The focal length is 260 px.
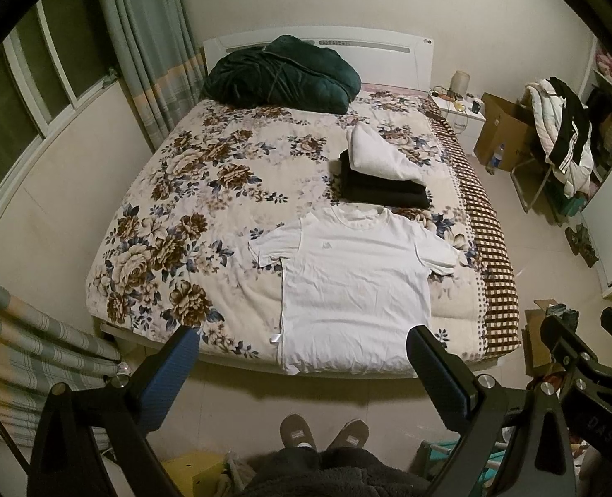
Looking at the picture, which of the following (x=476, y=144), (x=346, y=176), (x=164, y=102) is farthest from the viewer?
(x=476, y=144)

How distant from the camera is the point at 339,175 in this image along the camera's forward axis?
39.25 inches

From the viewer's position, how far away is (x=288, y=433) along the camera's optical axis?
0.830m

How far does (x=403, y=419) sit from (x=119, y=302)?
1.240 metres

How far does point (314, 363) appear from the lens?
25.78 inches

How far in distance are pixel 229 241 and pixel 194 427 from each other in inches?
34.25

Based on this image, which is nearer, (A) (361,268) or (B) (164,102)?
(A) (361,268)

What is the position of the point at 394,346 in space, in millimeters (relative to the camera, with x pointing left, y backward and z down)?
(-248, -641, 274)

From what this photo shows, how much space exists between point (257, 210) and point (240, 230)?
0.104 metres

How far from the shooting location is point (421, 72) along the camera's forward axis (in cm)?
139.9

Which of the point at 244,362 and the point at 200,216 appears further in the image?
the point at 200,216

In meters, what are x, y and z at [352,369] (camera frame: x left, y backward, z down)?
(-0.132, -0.647, 0.340)

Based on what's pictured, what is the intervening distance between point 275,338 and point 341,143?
0.896 metres

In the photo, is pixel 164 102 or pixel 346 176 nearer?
pixel 346 176

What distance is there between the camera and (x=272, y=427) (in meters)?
0.866

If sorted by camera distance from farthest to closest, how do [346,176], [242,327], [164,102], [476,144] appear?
[476,144], [164,102], [346,176], [242,327]

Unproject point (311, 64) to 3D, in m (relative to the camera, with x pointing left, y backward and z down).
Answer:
(-0.040, -1.198, -1.076)

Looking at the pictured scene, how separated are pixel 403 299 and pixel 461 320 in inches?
8.38

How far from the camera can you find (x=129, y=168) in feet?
4.148

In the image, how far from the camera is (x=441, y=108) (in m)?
1.391

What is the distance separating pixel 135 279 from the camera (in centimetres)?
78.5

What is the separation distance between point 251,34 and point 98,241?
1.752 metres

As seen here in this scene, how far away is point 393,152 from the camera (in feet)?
2.686
